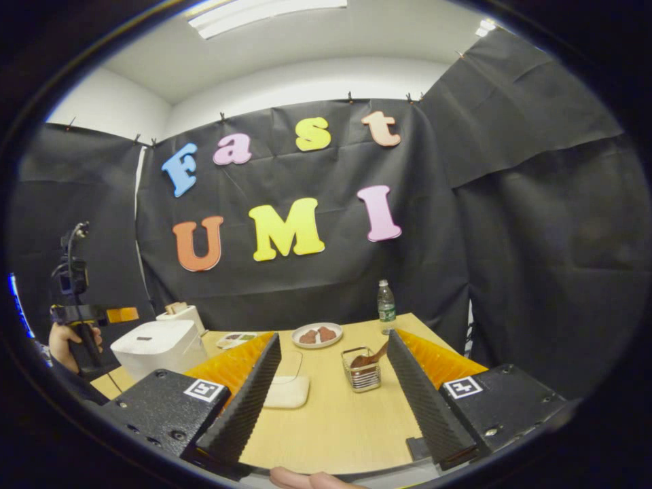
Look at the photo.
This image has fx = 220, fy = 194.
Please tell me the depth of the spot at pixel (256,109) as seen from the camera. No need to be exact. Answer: About 118cm.
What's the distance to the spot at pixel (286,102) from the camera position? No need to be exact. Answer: About 120cm.
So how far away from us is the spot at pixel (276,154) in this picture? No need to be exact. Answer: About 112cm.
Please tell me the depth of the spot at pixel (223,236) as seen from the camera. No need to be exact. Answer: About 105cm.
